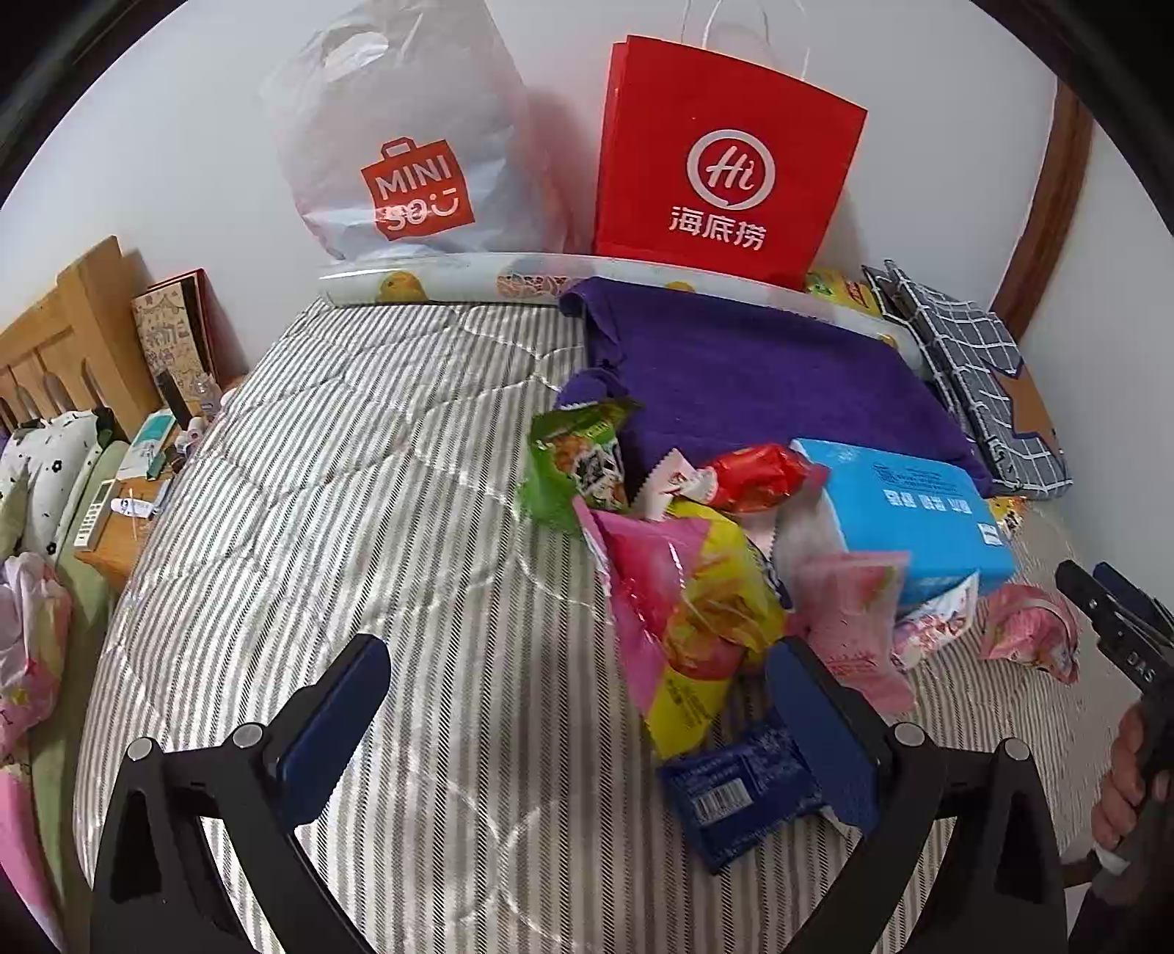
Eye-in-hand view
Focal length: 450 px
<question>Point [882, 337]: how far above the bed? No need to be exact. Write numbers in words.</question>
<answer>Four centimetres.</answer>
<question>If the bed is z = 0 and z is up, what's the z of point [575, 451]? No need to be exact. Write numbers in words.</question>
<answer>Seven centimetres.</answer>
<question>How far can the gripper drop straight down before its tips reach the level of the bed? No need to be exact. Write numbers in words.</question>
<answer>Six centimetres.</answer>
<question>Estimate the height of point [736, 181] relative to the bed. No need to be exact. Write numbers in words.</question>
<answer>Fourteen centimetres.</answer>
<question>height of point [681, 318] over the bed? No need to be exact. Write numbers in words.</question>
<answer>Two centimetres.</answer>
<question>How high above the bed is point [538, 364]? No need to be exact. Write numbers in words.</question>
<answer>Zero centimetres.</answer>
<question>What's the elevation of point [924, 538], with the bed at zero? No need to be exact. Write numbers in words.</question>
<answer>Six centimetres.</answer>
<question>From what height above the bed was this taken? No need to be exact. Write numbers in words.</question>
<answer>Eighteen centimetres.</answer>
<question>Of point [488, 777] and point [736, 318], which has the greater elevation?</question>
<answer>Point [736, 318].</answer>
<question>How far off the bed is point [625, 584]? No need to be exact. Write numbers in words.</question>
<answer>Five centimetres.</answer>
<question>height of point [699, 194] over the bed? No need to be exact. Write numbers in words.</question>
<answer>Twelve centimetres.</answer>
